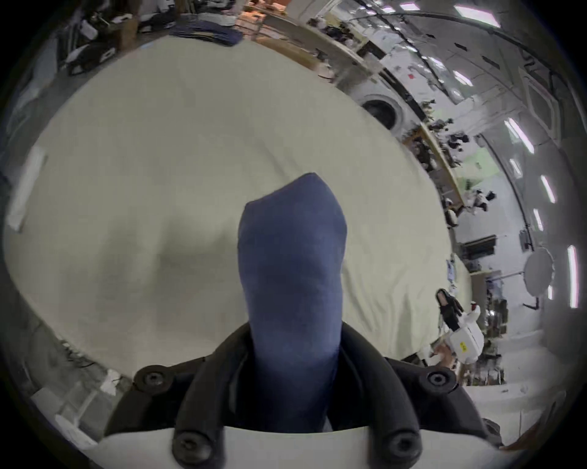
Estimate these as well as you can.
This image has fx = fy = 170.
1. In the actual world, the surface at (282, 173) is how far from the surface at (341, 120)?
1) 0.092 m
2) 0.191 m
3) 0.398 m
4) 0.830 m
3) 0.398 m
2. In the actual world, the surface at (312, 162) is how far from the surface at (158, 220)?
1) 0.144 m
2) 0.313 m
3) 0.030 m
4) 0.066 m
2) 0.313 m
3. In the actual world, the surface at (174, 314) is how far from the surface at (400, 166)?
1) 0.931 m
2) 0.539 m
1) 0.931 m
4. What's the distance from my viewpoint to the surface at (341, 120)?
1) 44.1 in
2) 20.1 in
2) 20.1 in
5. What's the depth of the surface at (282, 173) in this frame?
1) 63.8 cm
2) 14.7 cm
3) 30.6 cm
3) 30.6 cm
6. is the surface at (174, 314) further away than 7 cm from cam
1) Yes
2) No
1) Yes
